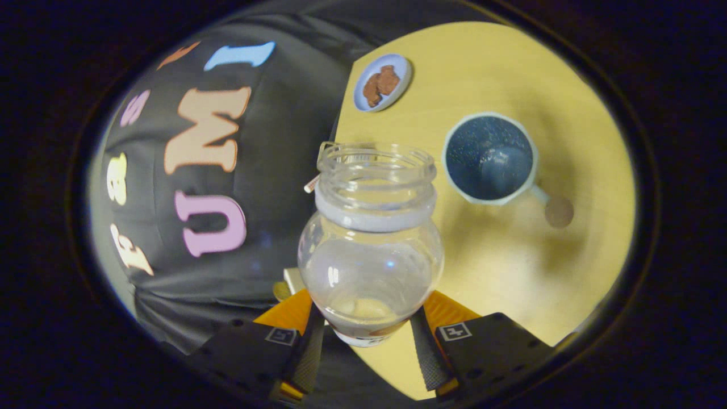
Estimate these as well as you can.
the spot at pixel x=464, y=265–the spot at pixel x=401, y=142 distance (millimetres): 269
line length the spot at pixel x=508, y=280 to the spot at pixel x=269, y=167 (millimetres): 748
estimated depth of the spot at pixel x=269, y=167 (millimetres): 600
